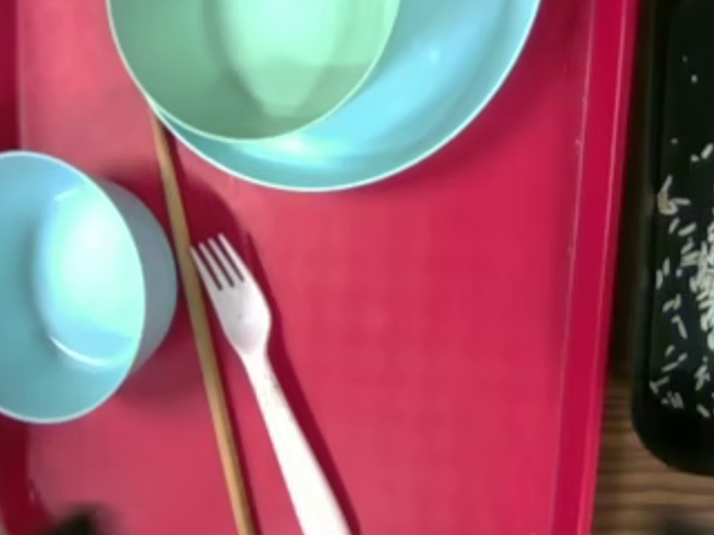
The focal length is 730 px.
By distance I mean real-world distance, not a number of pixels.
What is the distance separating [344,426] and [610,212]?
0.150m

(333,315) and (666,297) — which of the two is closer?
(666,297)

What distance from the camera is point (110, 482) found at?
1.227 feet

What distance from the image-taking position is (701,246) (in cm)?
27.7

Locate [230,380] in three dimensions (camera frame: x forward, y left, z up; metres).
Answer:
(0.345, 0.060, -0.054)

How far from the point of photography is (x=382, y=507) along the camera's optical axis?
1.083 feet

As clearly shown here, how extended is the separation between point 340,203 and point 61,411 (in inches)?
6.13

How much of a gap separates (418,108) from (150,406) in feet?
0.643

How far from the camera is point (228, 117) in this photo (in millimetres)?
308

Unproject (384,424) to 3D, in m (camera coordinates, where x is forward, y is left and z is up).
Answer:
(0.325, -0.013, -0.071)

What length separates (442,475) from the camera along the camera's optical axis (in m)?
0.320

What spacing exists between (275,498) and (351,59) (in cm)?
20.6

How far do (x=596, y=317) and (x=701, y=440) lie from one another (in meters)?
0.063

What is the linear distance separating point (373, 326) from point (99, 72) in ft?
0.585

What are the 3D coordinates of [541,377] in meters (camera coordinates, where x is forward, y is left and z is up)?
(0.302, -0.077, -0.046)

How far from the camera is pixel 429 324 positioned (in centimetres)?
31.4

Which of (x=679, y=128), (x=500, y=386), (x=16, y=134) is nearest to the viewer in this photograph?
(x=679, y=128)

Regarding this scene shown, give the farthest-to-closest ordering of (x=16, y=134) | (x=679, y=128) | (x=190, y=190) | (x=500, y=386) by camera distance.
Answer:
(x=16, y=134)
(x=190, y=190)
(x=500, y=386)
(x=679, y=128)

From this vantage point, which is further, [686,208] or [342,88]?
[342,88]

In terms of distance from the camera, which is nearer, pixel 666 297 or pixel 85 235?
pixel 666 297

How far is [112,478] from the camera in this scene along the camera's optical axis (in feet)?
1.224

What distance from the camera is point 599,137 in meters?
0.276

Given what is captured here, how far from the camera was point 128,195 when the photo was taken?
1.074 ft
